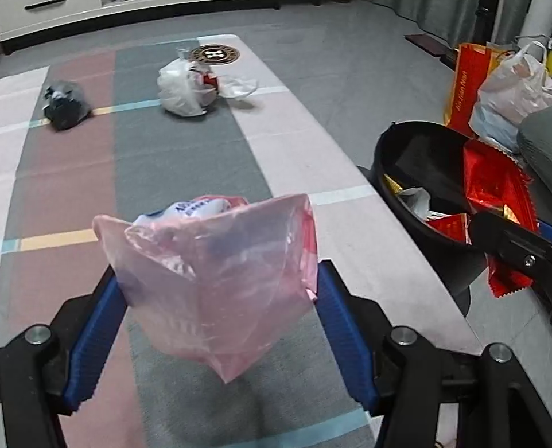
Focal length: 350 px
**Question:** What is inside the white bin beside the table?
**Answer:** The bin is black; it holds wrappers and other rubbish.

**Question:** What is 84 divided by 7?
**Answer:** 84 divided by 7 is 12.

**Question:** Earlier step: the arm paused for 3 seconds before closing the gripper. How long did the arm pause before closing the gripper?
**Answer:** 3 seconds

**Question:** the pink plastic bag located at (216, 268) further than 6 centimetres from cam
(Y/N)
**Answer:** Y.

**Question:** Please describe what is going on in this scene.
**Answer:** A gripper with black and blue fingers is around a crumpled pink plastic bag above a table with a striped covering. Two more crumpled pieces of plastic lie further back on the table. A black bin with wrappers in it stands to the right, near some other bags.

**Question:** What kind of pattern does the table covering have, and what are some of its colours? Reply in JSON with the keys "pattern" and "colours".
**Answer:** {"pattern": "wide stripes crossed by thin bands", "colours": ["grey", "white", "pink", "light blue"]}

